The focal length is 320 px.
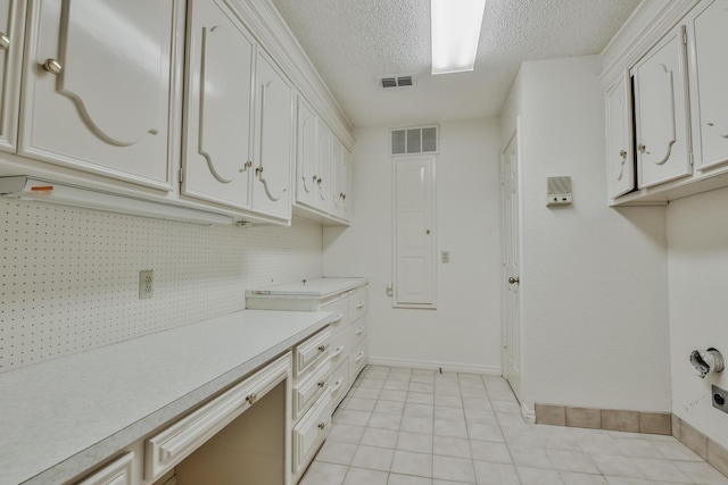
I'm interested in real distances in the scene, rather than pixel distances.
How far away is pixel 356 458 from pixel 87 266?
5.29 feet

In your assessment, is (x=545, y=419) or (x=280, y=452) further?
(x=545, y=419)

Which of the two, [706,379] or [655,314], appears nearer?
[706,379]

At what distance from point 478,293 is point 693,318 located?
4.98 feet

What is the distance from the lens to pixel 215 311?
5.70 ft

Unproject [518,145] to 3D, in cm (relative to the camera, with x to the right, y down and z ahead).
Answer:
(114, -72, 235)

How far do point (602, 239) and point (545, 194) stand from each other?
0.46 metres

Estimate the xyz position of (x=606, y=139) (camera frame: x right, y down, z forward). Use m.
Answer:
(1.64, -0.70, 2.13)

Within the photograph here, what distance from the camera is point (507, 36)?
2.00 m

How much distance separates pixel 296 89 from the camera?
81.2 inches

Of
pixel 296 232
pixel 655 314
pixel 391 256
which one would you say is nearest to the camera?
pixel 655 314

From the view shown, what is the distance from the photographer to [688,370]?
1.87 metres

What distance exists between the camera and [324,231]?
345 cm

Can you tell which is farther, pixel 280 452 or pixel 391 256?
pixel 391 256

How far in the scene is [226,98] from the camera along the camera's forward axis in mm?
1349

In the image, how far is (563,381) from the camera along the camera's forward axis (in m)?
2.15

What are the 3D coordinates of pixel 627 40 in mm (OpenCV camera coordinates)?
(1571, -1208, 1885)

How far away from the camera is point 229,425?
55.6 inches

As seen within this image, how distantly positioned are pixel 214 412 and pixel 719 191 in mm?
2510

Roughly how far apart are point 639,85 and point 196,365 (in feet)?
8.50

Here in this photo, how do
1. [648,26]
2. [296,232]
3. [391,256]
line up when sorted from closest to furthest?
[648,26] < [296,232] < [391,256]

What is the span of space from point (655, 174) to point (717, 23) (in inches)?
26.5

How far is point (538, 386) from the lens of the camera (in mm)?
2174
